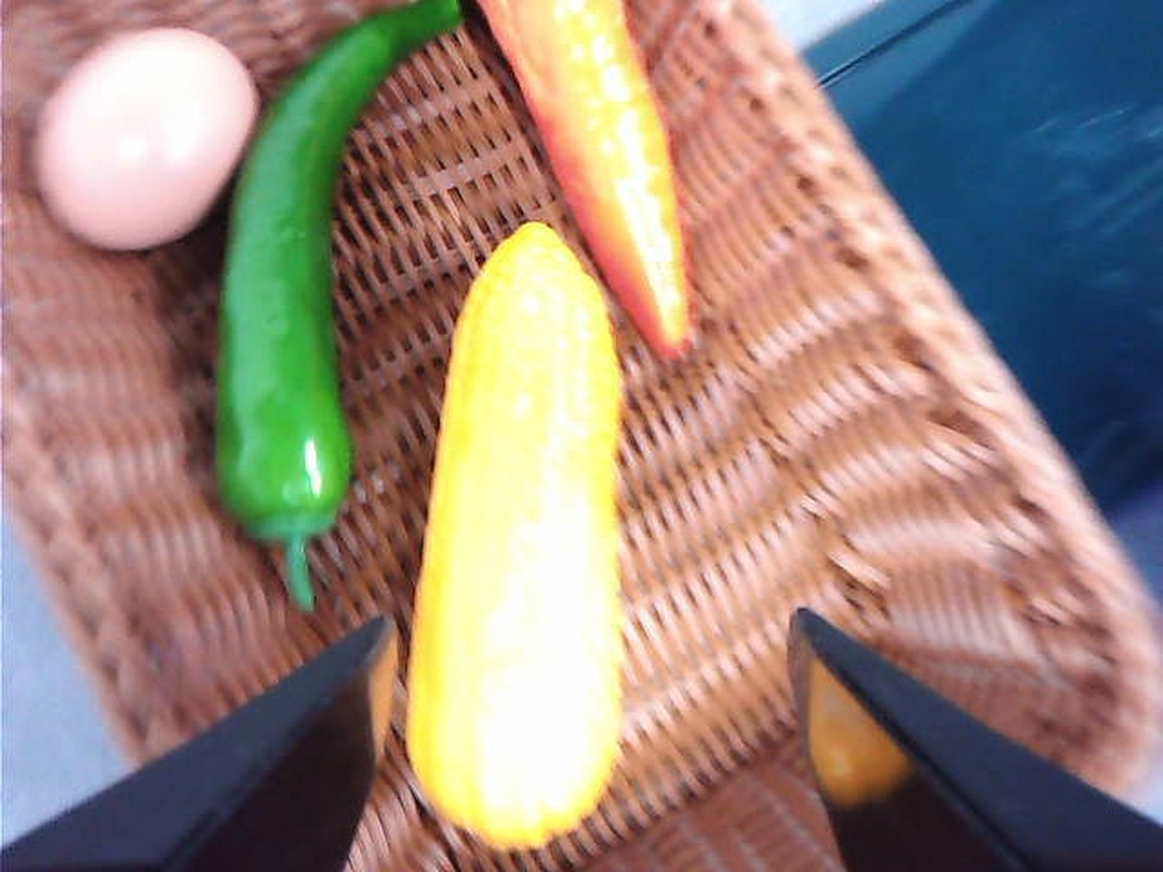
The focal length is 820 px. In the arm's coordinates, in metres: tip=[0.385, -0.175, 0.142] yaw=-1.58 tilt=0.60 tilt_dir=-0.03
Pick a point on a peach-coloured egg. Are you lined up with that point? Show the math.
Peach-coloured egg: at (144, 137)
Spot straight below the gripper: (597, 635)
Offset right in the image ~ -0.110 m
Offset up in the image ~ 0.119 m
Image right, in the arm's axes = (cos(yaw), sin(yaw)) = (cos(-1.58), sin(-1.58)) = (-0.009, -1.000)
Image up, in the arm's axes = (-sin(yaw), cos(yaw)) = (1.000, -0.009)
Move = offset right * image right + offset up * image up = -0.110 * (-0.009, -1.000) + 0.119 * (1.000, -0.009) = (0.120, 0.109) m
Target = tip + move = (0.385, -0.175) + (0.120, 0.109) = (0.505, -0.066) m
Length of the move = sqrt(0.120**2 + 0.109**2) = 0.162 m
Lined up (within 0.02 m)? 0.162 >= 0.02, so no
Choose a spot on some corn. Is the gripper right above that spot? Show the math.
Corn: at (518, 547)
Spot straight below the gripper: (597, 635)
Offset right in the image ~ -0.017 m
Offset up in the image ~ 0.019 m
Image right, in the arm's axes = (cos(yaw), sin(yaw)) = (cos(-1.58), sin(-1.58)) = (-0.009, -1.000)
Image up, in the arm's axes = (-sin(yaw), cos(yaw)) = (1.000, -0.009)
Move = offset right * image right + offset up * image up = -0.017 * (-0.009, -1.000) + 0.019 * (1.000, -0.009) = (0.019, 0.017) m
Target = tip + move = (0.385, -0.175) + (0.019, 0.017) = (0.404, -0.158) m
Length of the move = sqrt(0.019**2 + 0.017**2) = 0.025 m
Lined up (within 0.02 m)? 0.025 >= 0.02, so no
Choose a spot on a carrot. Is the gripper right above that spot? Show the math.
Carrot: at (600, 148)
Spot straight below the gripper: (597, 635)
Offset right in the image ~ 0.001 m
Offset up in the image ~ 0.121 m
Image right, in the arm's axes = (cos(yaw), sin(yaw)) = (cos(-1.58), sin(-1.58)) = (-0.009, -1.000)
Image up, in the arm's axes = (-sin(yaw), cos(yaw)) = (1.000, -0.009)
Move = offset right * image right + offset up * image up = 0.001 * (-0.009, -1.000) + 0.121 * (1.000, -0.009) = (0.121, -0.002) m
Target = tip + move = (0.385, -0.175) + (0.121, -0.002) = (0.506, -0.177) m
Length of the move = sqrt(0.121**2 + (-0.002)**2) = 0.121 m
Lined up (within 0.02 m)? 0.121 >= 0.02, so no
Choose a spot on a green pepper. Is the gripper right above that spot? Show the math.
Green pepper: at (275, 347)
Spot straight below the gripper: (597, 635)
Offset right in the image ~ -0.079 m
Offset up in the image ~ 0.068 m
Image right, in the arm's axes = (cos(yaw), sin(yaw)) = (cos(-1.58), sin(-1.58)) = (-0.009, -1.000)
Image up, in the arm's axes = (-sin(yaw), cos(yaw)) = (1.000, -0.009)
Move = offset right * image right + offset up * image up = -0.079 * (-0.009, -1.000) + 0.068 * (1.000, -0.009) = (0.069, 0.078) m
Target = tip + move = (0.385, -0.175) + (0.069, 0.078) = (0.454, -0.097) m
Length of the move = sqrt(0.069**2 + 0.078**2) = 0.104 m
Lined up (within 0.02 m)? 0.104 >= 0.02, so no
